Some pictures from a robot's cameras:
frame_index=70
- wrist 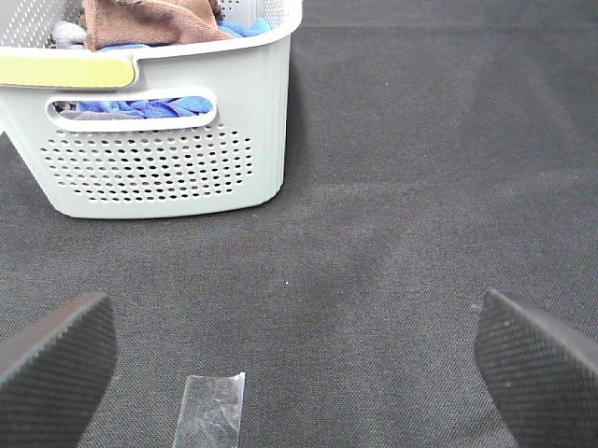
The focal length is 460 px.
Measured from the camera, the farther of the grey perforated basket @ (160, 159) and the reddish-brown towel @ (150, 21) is the reddish-brown towel.
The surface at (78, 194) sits 41 centimetres from the camera.
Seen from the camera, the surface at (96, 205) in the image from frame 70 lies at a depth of 42 centimetres.
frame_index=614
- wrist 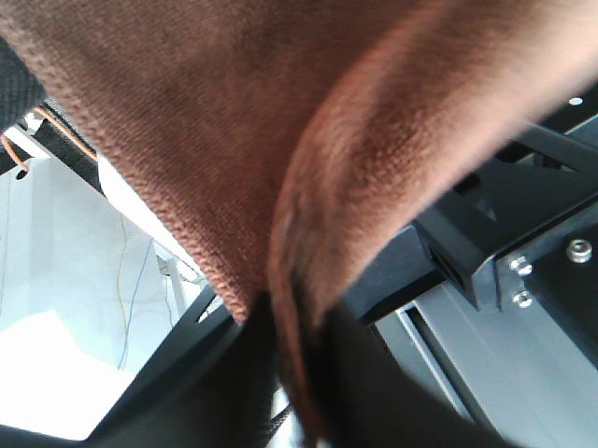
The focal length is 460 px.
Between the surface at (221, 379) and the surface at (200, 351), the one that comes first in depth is the surface at (221, 379).
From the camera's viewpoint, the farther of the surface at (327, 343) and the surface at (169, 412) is the surface at (327, 343).
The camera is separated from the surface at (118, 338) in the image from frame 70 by 36 centimetres.
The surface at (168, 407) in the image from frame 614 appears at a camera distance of 7 centimetres.
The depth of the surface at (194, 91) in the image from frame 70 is 33 centimetres.
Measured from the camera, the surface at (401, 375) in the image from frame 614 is 8 centimetres away.
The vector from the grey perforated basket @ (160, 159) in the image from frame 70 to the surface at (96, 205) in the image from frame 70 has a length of 9 centimetres.
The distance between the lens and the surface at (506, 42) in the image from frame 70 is 66 centimetres.
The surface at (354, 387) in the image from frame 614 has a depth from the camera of 8 centimetres.
